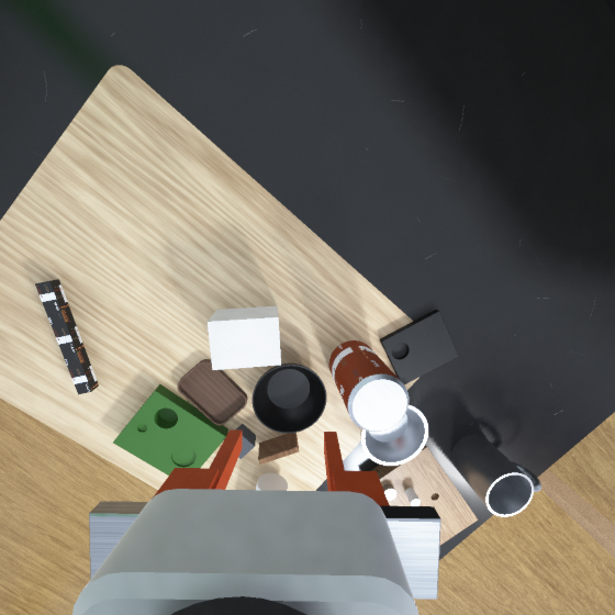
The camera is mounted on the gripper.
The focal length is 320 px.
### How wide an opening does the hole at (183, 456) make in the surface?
roughly 1.3 inches

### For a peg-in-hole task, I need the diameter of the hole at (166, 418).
roughly 1.2 inches

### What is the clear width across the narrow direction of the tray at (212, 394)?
roughly 2.1 inches

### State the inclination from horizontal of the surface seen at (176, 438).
roughly 0 degrees

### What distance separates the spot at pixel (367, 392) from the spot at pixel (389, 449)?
roughly 7.6 inches

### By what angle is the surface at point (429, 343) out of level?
roughly 0 degrees

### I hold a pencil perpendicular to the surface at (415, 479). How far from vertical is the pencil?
roughly 0 degrees

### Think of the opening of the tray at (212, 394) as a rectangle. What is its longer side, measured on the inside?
roughly 3.2 inches

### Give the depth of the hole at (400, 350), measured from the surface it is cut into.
roughly 0.3 inches

